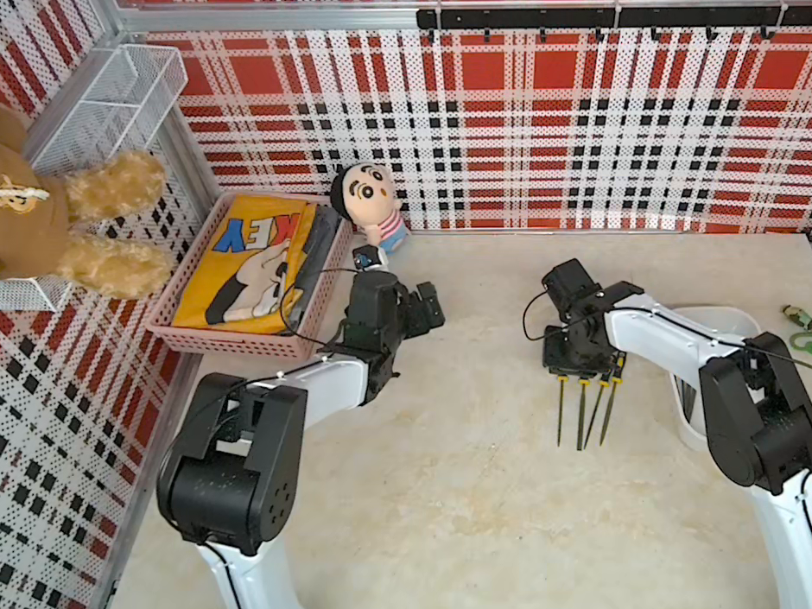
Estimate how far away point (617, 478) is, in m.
0.928
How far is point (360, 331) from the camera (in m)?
0.786
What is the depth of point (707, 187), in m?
1.220
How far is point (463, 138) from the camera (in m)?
1.127
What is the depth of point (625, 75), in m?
1.030
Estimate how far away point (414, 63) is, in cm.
100.2
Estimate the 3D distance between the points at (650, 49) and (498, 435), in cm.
64.8
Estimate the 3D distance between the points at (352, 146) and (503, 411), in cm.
54.6
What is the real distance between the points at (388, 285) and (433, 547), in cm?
36.8
